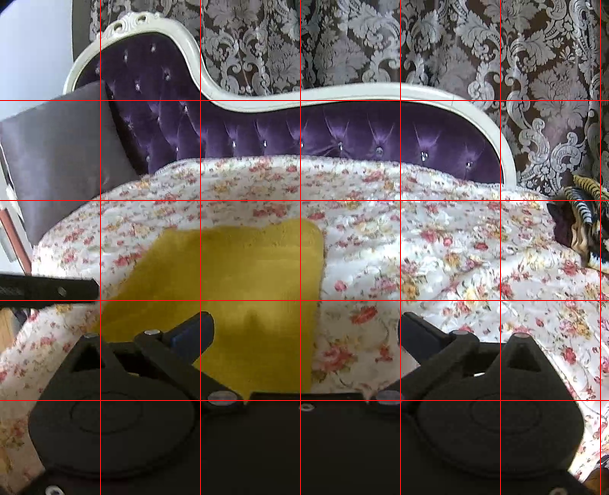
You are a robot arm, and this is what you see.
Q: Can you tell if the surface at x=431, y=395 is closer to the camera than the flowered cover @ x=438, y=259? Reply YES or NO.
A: YES
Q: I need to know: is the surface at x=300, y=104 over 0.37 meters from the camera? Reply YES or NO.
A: YES
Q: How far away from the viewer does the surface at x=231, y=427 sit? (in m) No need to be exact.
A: 0.05
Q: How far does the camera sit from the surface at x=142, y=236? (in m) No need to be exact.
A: 0.38
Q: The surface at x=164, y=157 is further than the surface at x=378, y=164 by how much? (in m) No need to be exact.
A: 0.19
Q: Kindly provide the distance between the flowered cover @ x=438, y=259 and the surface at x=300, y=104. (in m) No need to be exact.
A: 0.48
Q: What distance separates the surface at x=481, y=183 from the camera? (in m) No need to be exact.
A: 0.50
